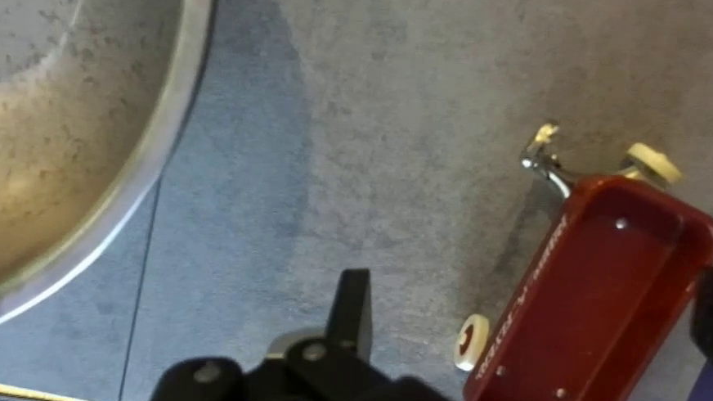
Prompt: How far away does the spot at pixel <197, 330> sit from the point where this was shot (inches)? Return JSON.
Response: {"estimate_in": 9.3}

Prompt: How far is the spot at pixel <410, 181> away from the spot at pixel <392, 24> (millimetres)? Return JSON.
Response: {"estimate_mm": 54}

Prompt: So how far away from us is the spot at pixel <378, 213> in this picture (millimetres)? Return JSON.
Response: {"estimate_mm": 221}

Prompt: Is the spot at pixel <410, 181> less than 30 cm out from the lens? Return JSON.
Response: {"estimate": true}

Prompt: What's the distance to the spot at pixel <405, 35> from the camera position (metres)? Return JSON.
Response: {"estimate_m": 0.203}

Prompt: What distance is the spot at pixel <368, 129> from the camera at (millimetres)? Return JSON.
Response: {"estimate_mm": 212}

